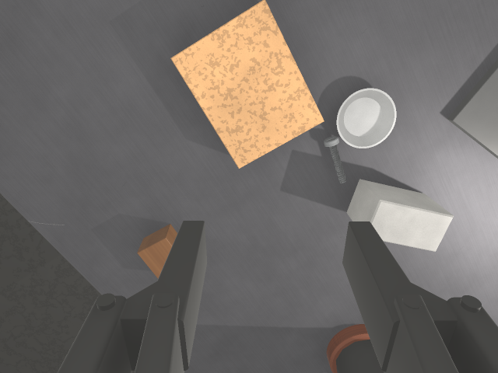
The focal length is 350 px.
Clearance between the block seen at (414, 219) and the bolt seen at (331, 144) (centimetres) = 1.7
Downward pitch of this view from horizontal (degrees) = 68
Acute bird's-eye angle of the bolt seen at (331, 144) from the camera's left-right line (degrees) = 69
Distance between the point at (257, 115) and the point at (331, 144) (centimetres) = 8.8
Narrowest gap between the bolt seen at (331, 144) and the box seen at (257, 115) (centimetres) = 2.7
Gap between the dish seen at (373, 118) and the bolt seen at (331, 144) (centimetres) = 0.4
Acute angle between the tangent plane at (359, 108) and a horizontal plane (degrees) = 0
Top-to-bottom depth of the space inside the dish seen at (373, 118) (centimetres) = 1.0
